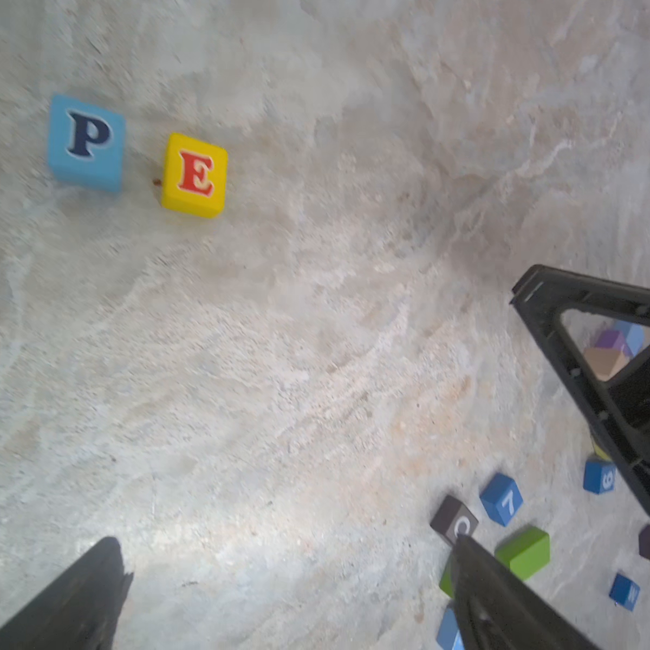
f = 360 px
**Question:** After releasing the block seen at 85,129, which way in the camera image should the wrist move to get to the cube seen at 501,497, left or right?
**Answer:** Right

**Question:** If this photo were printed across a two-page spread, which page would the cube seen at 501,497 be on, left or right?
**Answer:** Right

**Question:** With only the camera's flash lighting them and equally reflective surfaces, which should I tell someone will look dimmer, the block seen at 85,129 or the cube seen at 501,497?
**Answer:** The cube

